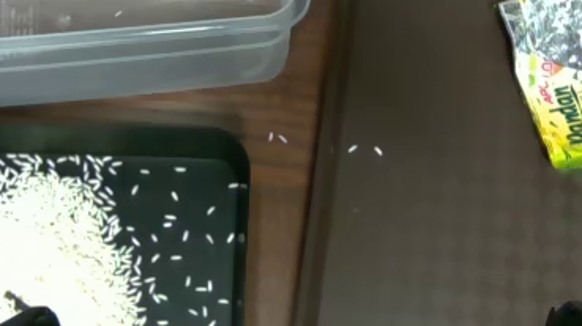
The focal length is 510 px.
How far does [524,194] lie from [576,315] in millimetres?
265

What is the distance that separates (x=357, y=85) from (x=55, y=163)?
0.661ft

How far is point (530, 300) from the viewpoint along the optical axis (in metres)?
0.315

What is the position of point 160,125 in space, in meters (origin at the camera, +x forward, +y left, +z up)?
(0.327, 0.083, 0.024)

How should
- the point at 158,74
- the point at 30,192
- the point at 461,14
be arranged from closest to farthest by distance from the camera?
the point at 158,74 → the point at 30,192 → the point at 461,14

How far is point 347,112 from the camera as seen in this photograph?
1.117ft

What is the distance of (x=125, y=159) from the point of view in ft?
1.084

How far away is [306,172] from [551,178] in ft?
0.531

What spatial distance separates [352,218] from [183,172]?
111 mm

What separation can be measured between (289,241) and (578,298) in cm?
18.5

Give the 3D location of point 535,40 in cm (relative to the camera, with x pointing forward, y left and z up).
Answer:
(33.7, -16.5, 8.3)

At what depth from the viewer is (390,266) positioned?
318 millimetres

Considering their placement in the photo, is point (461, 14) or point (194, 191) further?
point (461, 14)

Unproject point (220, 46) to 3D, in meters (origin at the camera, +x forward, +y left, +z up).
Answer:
(0.266, 0.037, 0.061)

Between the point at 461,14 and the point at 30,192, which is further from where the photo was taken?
the point at 461,14

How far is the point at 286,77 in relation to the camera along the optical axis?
0.347 meters

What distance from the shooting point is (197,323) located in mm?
309

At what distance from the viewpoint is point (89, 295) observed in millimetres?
311

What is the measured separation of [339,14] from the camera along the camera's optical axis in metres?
0.356

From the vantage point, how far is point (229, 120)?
1.112ft

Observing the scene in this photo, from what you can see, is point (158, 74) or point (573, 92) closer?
point (158, 74)

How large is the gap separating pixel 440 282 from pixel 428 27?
17.4cm

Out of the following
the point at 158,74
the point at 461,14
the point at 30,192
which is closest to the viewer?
the point at 158,74
